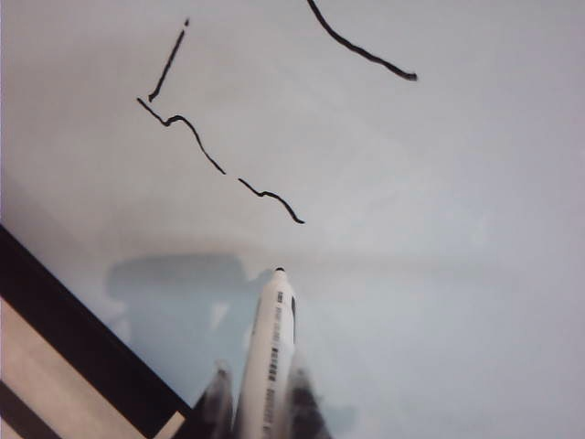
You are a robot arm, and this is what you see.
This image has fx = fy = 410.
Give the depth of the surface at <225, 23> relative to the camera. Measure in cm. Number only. 16.7
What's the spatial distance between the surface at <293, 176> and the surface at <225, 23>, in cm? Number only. 6.7
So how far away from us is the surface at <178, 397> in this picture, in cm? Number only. 31.2
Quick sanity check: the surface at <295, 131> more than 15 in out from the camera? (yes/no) no
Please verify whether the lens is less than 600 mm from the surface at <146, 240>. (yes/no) yes
